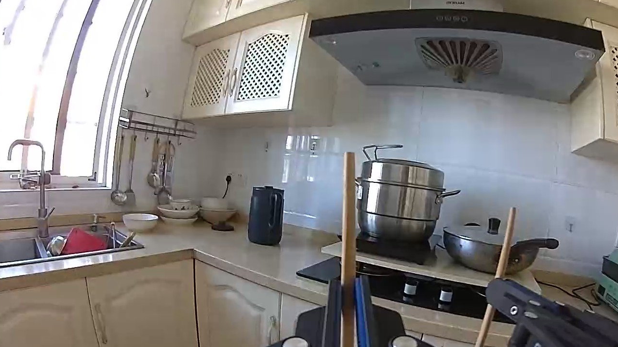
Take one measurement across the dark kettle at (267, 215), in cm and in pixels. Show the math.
True size ≈ 14.1 cm
Opposite edges: (249, 214), (283, 217)
Size in pixels = sqrt((283 - 249)^2 + (217 - 214)^2) = 34 px
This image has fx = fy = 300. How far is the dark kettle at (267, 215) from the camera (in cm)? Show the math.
Depth = focal length * true size / size in pixels = 300 * 14.1 / 34 = 124.4 cm
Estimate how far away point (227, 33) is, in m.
1.21
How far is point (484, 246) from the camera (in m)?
0.73
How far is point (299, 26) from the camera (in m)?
1.04
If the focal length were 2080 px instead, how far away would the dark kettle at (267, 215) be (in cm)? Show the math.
Depth = focal length * true size / size in pixels = 2080 * 14.1 / 34 = 862.6 cm
